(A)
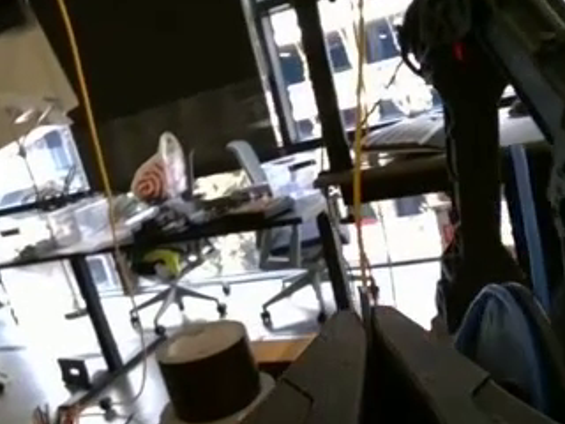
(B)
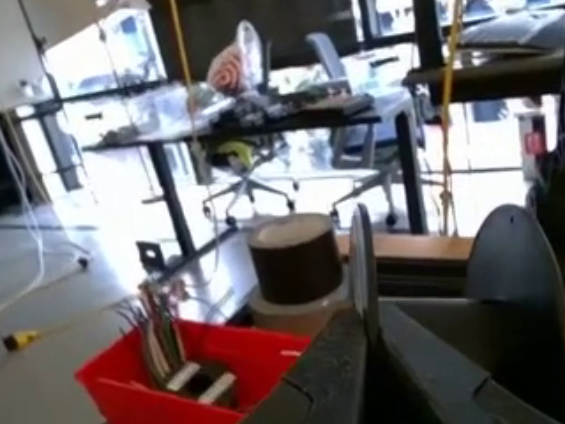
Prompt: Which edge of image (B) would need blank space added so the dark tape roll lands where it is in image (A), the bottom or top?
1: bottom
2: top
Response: 2

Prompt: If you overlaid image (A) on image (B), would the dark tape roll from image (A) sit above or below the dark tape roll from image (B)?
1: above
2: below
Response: 2

